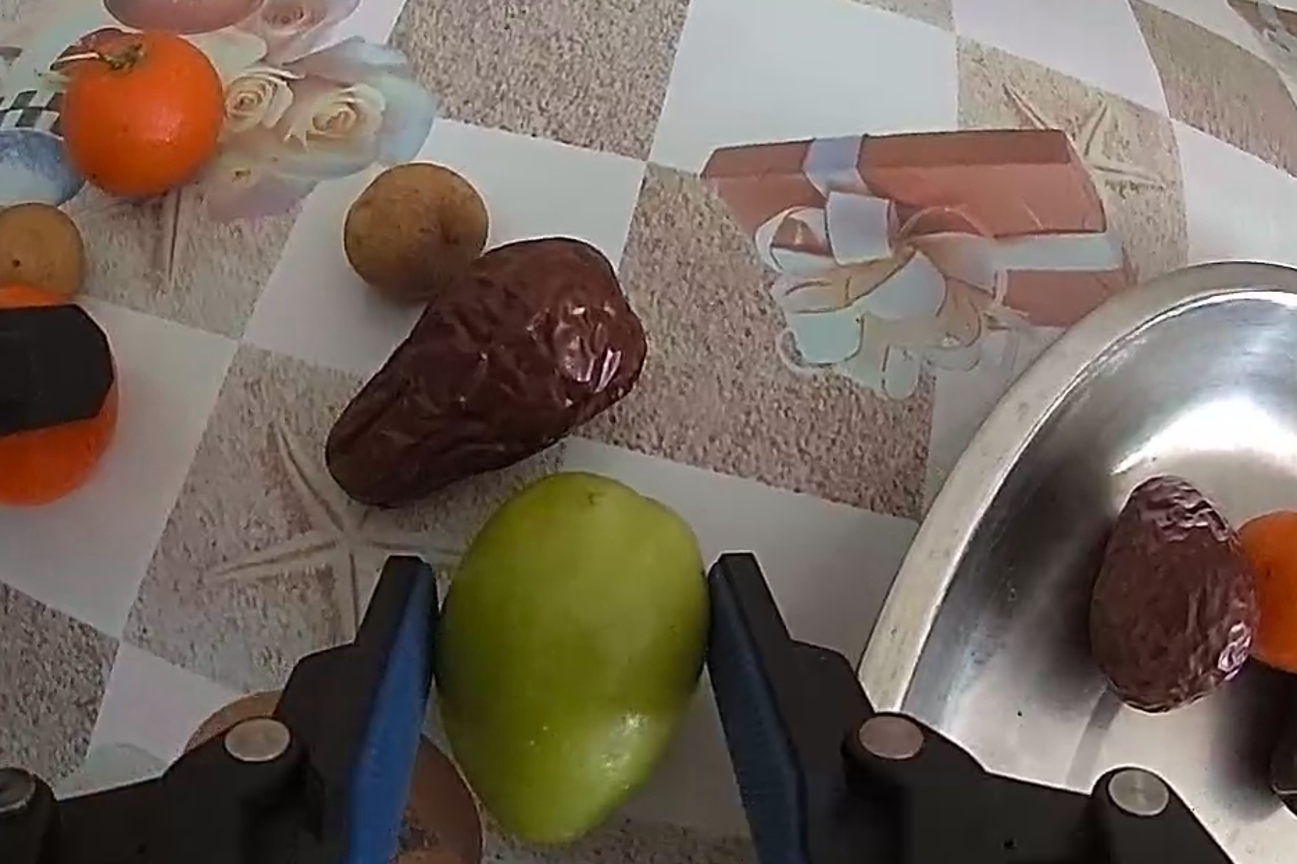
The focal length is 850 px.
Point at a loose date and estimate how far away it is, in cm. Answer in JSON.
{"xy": [489, 372], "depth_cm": 12.6}
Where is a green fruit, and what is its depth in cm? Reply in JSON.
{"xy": [572, 699], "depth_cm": 10.4}
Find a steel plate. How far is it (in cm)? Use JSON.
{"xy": [1260, 366], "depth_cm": 13.8}
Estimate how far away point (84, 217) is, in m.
0.168
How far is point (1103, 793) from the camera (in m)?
0.065
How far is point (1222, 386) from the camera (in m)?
0.140
